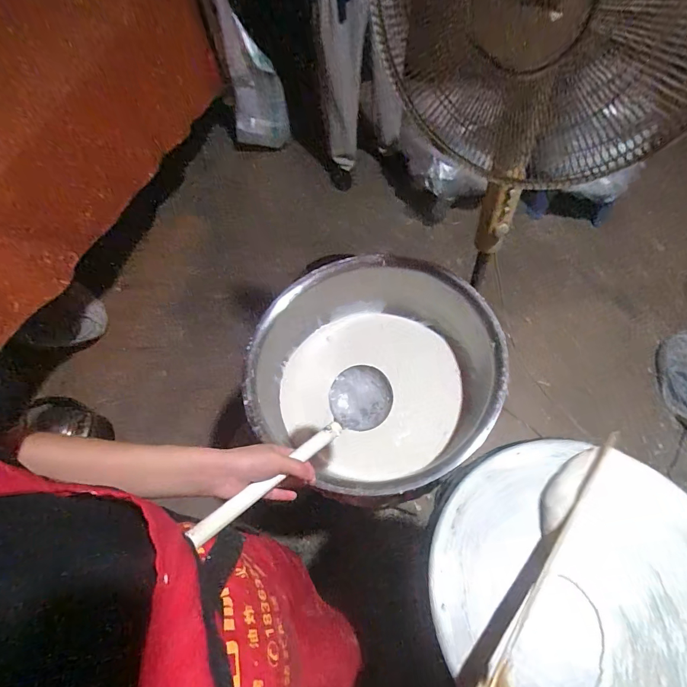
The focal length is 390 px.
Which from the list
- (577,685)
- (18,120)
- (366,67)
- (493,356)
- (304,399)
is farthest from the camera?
(366,67)

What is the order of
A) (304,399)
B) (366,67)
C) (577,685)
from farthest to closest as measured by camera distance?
(366,67)
(304,399)
(577,685)

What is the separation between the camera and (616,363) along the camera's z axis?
145.0 cm

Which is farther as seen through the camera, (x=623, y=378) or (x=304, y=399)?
(x=623, y=378)

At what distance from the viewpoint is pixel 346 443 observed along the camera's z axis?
2.601 ft

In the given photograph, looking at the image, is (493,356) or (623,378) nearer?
(493,356)

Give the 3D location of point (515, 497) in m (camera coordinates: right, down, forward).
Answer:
(0.227, 0.204, 0.481)

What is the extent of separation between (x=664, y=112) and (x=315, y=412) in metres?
0.75

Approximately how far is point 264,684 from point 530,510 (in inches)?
13.95

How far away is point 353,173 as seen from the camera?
202.7cm

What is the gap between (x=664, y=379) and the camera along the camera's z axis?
1.36m

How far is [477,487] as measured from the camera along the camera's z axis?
50.5 centimetres

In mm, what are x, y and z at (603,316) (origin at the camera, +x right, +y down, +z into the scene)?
(1079, -105, 1570)

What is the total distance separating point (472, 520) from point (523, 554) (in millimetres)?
71

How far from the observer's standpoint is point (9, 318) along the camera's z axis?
3.705 ft

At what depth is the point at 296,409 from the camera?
0.88 m

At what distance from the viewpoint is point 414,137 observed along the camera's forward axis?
162.9 cm

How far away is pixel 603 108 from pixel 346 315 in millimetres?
613

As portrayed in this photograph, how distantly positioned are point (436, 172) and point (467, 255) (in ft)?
1.33

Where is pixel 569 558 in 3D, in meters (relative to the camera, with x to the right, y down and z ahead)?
(0.275, 0.260, 0.430)

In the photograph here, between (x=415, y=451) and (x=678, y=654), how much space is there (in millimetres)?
483

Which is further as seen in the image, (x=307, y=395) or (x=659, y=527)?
(x=307, y=395)

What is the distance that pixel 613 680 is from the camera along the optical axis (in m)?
0.36
